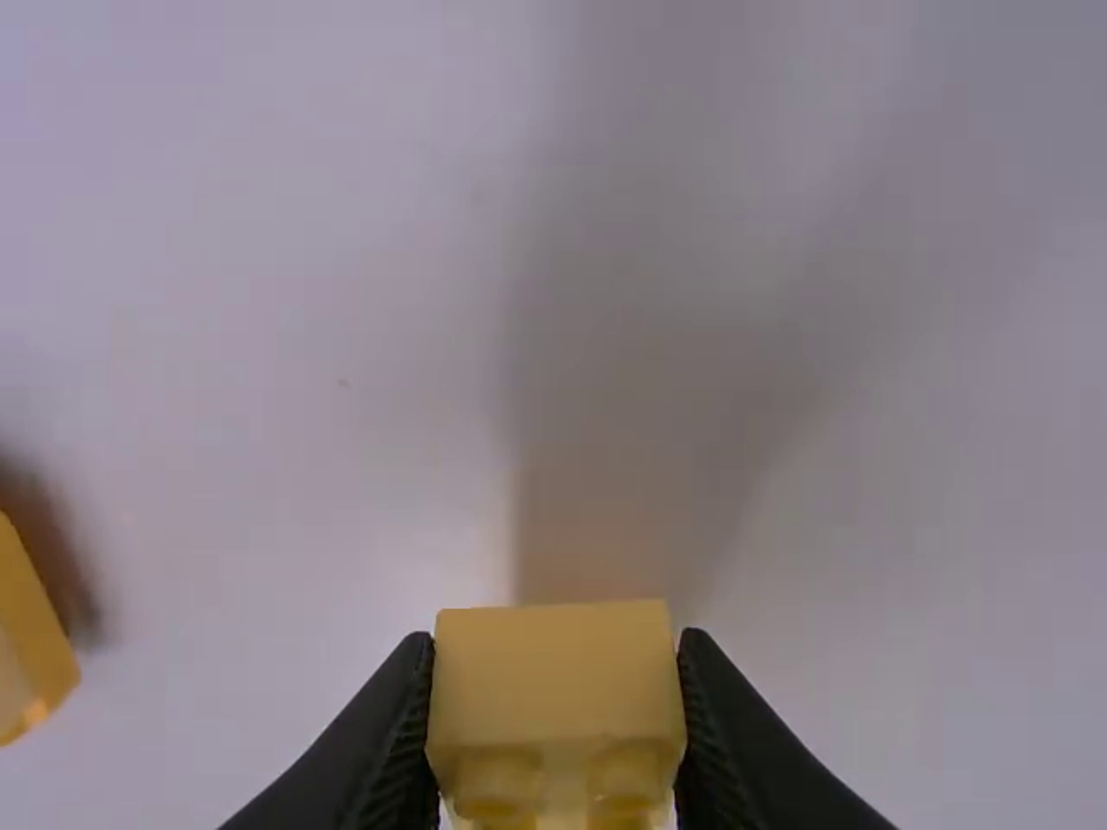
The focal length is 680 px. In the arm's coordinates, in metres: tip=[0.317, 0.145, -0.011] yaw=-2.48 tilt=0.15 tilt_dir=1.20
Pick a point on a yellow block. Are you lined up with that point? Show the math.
Yellow block: at (556, 690)
Going straight down, the gripper lands at: (560, 671)
Error right in the image ≈ 0.001 m
Error up in the image ≈ 0.006 m, ignoring height (the point only appears below the landing spot because of the viewpoint)
Image right, in the arm's axes = (cos(yaw), sin(yaw)) = (cos(-2.48), sin(-2.48)) = (-0.789, -0.614)
Image up, in the arm's axes = (-sin(yaw), cos(yaw)) = (0.614, -0.789)
Move = error right × image right + error up × image up = 0.001 × (-0.789, -0.614) + 0.006 × (0.614, -0.789) = (0.003, -0.005) m
New position = tip + move = (0.317, 0.145) + (0.003, -0.005) = (0.320, 0.140) m
Length of the move = √(0.003² + (-0.005)²) = 0.006 m
Lined up (within 0.02 m)? 0.006 < 0.02, so yes
